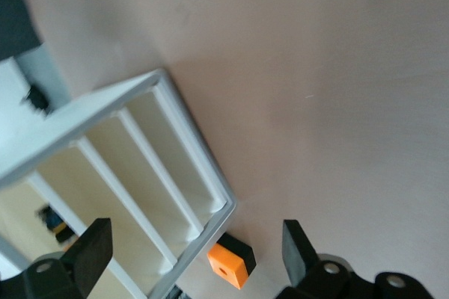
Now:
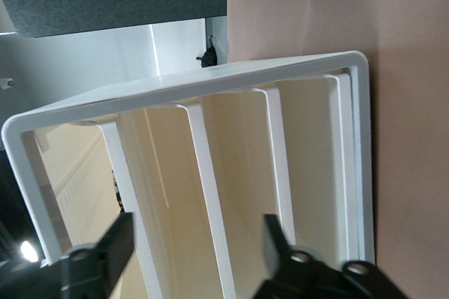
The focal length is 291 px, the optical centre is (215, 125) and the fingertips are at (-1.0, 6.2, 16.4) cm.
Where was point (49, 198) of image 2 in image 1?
[7, 241]
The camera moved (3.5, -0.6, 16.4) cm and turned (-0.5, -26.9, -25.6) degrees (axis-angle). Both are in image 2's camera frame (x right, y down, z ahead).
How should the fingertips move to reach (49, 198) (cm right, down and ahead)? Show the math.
Match in image 1: (7, 241)
Lens distortion: small
With the camera's turn undone = (7, 241) rotated by (0.5, 26.9, 25.6) degrees = (146, 161)
Disparity in x = 146 - 49 = 97 px
Pixels from centre = 146 - 215 = -69 px
Depth = (focal length · move right - pixels from centre · move ahead) / disparity = (291 · 3.5 - (-69) · 16.4) / 97 = (1018.5 - (-1131.6)) / 97 = 2150.1 / 97 = 22.2 cm
Right of the camera = (x - centre x) · depth / focal length = (49 - 215) · 22.2 / 291 = -12.7 cm
Down from the camera = (y - centre y) · depth / focal length = (198 - 125) · 22.2 / 291 = 5.6 cm
Offset = (right, down, depth) - fingertips = (-12.7, 5.6, 22.2) - (-1.0, 6.2, 16.4) = (-11.7, -0.6, 5.8) cm
Is that point where the fingertips would close? no
